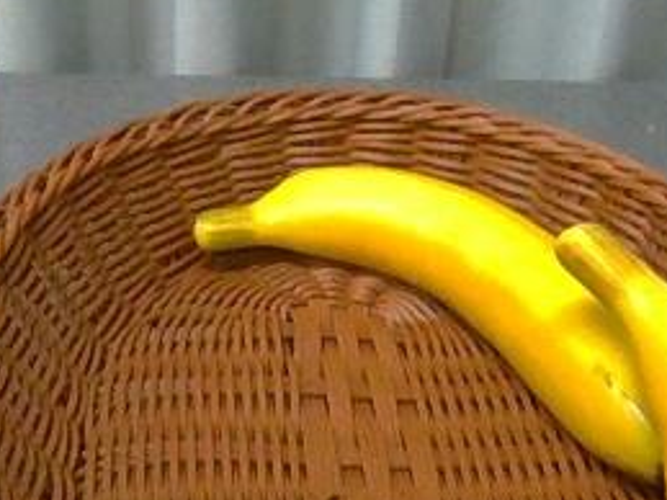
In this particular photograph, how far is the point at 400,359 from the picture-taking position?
360mm

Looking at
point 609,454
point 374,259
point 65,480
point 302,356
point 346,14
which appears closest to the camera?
point 65,480

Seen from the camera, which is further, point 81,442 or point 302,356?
point 302,356

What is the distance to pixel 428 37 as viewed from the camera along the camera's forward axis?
0.654 m

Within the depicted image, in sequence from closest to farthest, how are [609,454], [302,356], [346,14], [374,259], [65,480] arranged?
1. [65,480]
2. [609,454]
3. [302,356]
4. [374,259]
5. [346,14]

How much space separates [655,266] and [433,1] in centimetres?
32.6

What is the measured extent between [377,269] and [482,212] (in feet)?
0.144

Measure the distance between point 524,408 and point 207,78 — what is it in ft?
1.143

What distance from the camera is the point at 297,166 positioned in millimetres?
415

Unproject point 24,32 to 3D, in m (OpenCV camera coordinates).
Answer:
(-0.186, -0.132, 0.600)

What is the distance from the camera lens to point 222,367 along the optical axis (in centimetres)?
34.8

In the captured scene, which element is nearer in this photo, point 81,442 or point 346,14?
point 81,442

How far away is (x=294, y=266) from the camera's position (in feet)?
1.318

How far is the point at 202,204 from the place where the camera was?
0.400 meters

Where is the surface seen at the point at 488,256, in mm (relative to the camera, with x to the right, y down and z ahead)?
(51, 2, 359)

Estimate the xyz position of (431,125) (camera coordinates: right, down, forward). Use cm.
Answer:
(3.7, -4.9, 41.2)

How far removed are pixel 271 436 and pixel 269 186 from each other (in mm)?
126

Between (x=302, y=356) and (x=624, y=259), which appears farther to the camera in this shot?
(x=302, y=356)

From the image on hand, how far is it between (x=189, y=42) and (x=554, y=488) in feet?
1.290

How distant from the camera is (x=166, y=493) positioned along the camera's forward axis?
29.4cm

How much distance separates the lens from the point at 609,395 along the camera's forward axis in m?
0.308

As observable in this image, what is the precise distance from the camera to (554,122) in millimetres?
600

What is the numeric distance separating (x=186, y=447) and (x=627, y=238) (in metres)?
0.170
